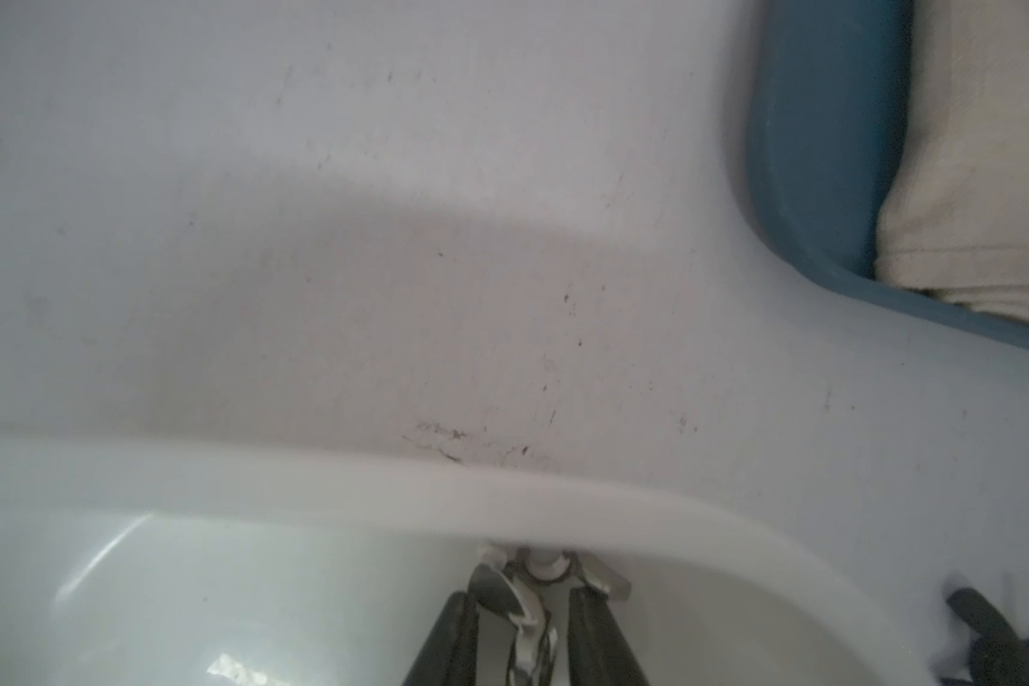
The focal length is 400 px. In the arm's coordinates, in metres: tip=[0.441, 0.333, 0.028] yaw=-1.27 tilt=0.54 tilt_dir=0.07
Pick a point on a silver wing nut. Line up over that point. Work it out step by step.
Silver wing nut: pixel (523, 615)
Where the gripper would land: (499, 600)
Error right in the picture ≈ 0.002 m
Error up in the picture ≈ 0.004 m
Picture right, in the arm's axes = (cos(yaw), sin(yaw)) = (cos(-1.27), sin(-1.27)) = (0.296, -0.955)
Picture up, in the arm's axes = (-sin(yaw), cos(yaw)) = (0.955, 0.296)
Move = error right · picture right + error up · picture up = 0.002 · (0.296, -0.955) + 0.004 · (0.955, 0.296) = (0.004, -0.001) m
Target = tip + move = (0.441, 0.333) + (0.004, -0.001) = (0.445, 0.332) m
Distance to move = √(0.004² + (-0.001)²) = 0.004 m
Lined up to begin with (within 0.02 m)? 0.004 < 0.02, so yes
